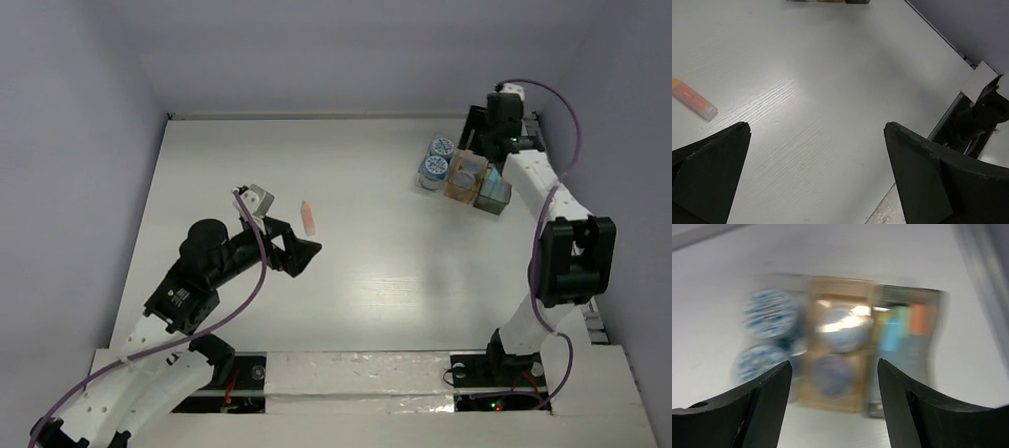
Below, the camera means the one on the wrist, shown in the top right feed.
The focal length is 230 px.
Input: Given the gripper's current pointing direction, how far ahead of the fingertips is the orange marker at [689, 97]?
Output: 5.7 inches
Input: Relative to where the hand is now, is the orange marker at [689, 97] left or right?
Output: Left
